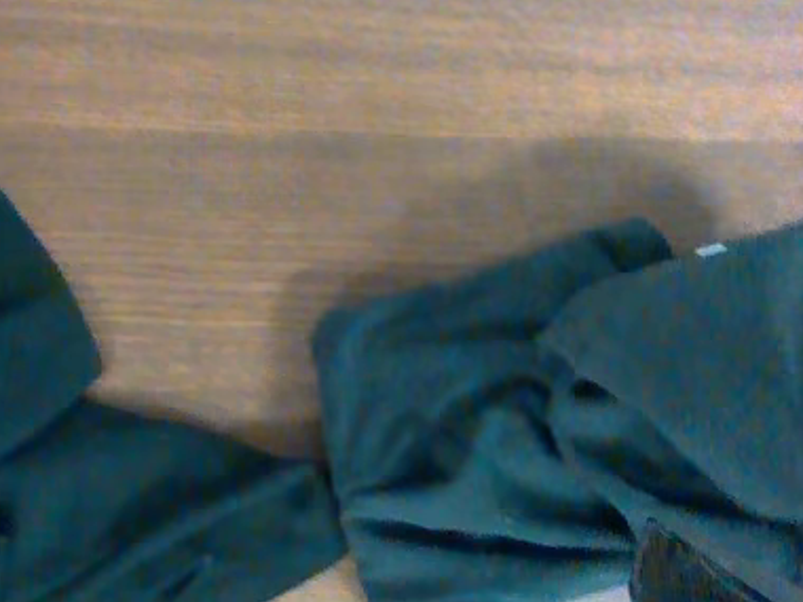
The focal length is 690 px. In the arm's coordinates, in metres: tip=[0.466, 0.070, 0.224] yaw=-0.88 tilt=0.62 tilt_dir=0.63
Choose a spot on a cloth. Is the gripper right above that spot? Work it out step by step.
Cloth: pixel (584, 391)
Going straight down, the gripper lands at: (283, 467)
Error right in the picture ≈ 0.128 m
Error up in the picture ≈ 0.034 m
Picture right, in the arm's axes = (cos(yaw), sin(yaw)) = (cos(-0.88), sin(-0.88)) = (0.637, -0.771)
Picture up, in the arm's axes = (-sin(yaw), cos(yaw)) = (0.771, 0.637)
Move = error right * picture right + error up * picture up = 0.128 * (0.637, -0.771) + 0.034 * (0.771, 0.637) = (0.108, -0.077) m
New position = tip + move = (0.466, 0.070) + (0.108, -0.077) = (0.574, -0.007) m
Length of the move = sqrt(0.108^2 + (-0.077)^2) = 0.133 m
Lined up (within 0.02 m)? 0.133 >= 0.02, so no
